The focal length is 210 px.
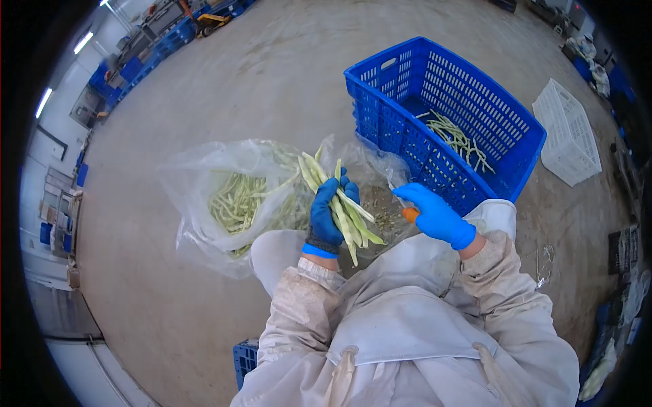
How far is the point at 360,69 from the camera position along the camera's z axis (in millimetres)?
628

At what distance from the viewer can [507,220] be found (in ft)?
1.19

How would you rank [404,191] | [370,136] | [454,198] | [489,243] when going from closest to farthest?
[489,243] → [404,191] → [454,198] → [370,136]

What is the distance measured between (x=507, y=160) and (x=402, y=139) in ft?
2.04

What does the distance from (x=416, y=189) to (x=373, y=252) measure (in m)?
0.48

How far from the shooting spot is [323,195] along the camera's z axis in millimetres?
375

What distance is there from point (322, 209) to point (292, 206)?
1.022 feet

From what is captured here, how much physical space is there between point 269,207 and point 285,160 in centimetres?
23.3

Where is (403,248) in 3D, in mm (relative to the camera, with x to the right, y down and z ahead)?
(199, 106, 626)

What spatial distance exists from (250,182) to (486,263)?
735 mm

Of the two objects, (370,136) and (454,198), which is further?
(370,136)

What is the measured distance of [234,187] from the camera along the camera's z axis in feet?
2.52

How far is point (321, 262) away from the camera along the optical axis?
36.4 cm

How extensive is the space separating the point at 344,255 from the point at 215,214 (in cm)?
56.1

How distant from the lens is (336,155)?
2.562 feet

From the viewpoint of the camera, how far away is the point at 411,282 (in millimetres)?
459

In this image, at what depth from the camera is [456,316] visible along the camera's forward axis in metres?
0.26

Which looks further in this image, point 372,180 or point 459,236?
point 372,180

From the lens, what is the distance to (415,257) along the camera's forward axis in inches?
22.48

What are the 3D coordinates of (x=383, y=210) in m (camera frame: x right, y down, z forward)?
(0.190, -0.019, 0.891)

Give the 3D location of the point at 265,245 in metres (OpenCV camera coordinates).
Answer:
(-0.161, 0.068, 0.430)

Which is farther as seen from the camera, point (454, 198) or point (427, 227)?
point (454, 198)

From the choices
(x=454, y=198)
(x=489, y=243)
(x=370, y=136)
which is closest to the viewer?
(x=489, y=243)
